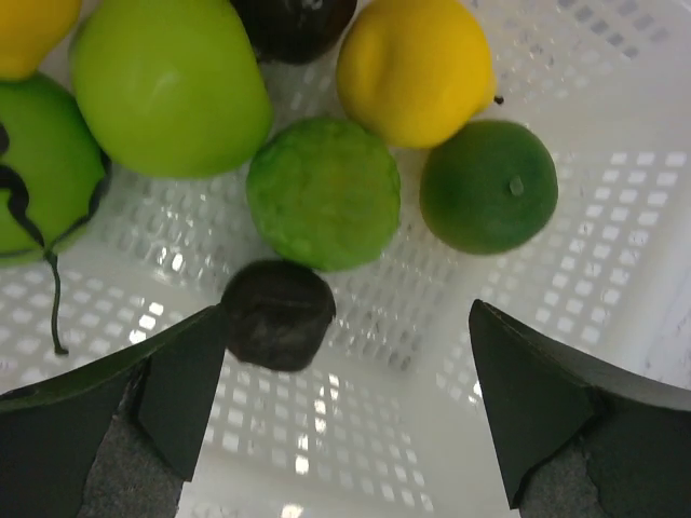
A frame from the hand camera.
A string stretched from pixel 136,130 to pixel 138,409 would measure 4 inches.
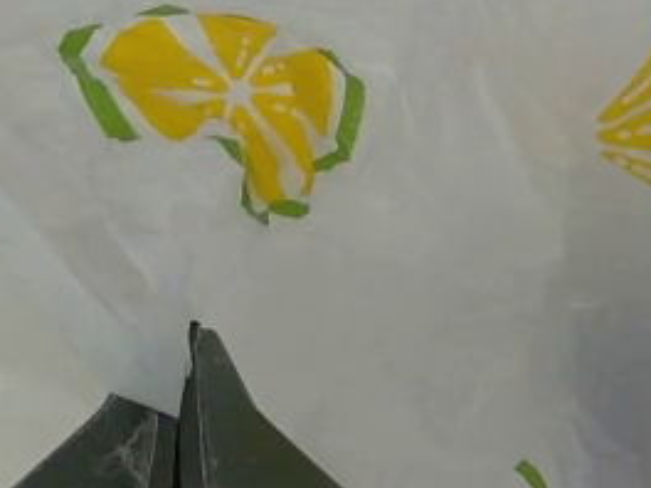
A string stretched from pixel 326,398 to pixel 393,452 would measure 1 inch.
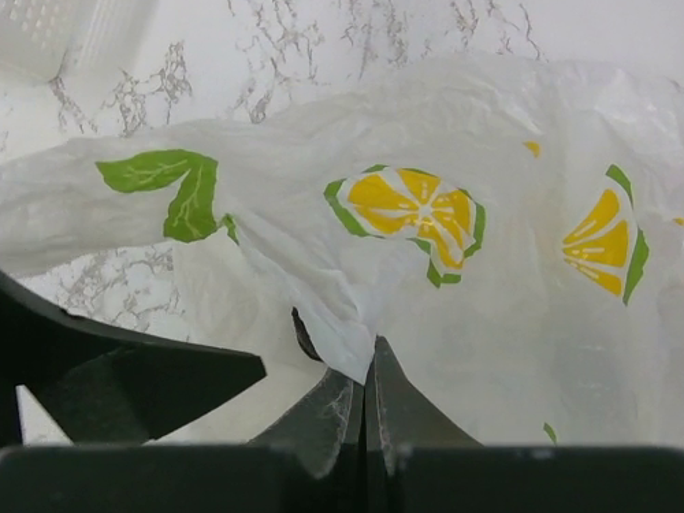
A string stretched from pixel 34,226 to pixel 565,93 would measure 13 inches.
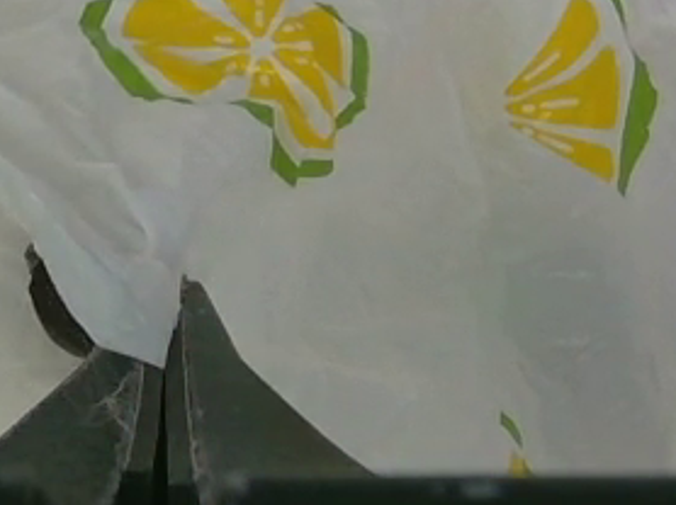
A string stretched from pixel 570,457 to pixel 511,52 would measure 6 inches.
